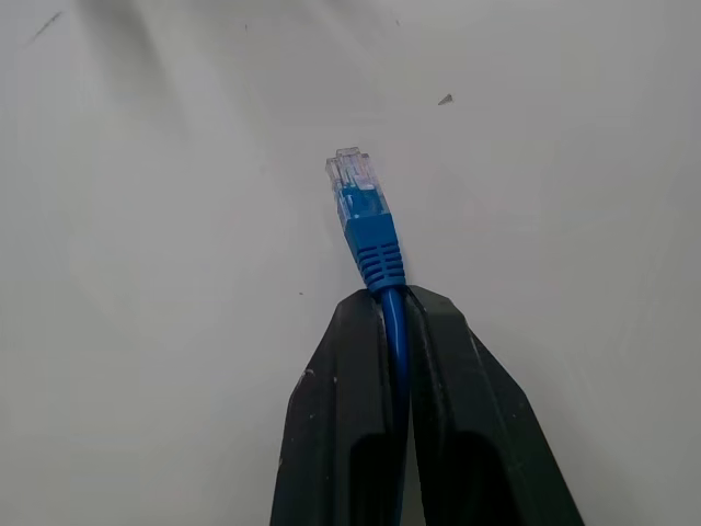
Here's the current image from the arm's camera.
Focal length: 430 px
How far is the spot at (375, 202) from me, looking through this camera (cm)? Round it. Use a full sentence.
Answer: The spot at (375, 202) appears at a camera distance of 10 cm.
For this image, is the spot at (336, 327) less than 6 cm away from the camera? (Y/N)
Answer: N
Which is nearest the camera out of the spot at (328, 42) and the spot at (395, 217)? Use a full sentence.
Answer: Of the two, the spot at (328, 42) and the spot at (395, 217), the one nearest the camera is the spot at (395, 217).
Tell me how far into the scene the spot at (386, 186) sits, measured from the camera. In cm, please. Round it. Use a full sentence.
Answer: Measured from the camera, the spot at (386, 186) is 13 cm away.
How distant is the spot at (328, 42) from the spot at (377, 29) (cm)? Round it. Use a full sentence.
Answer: The straight-line distance between the spot at (377, 29) and the spot at (328, 42) is 2 cm.
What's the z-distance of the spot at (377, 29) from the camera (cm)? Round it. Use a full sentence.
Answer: From the lens, the spot at (377, 29) is about 16 cm away.
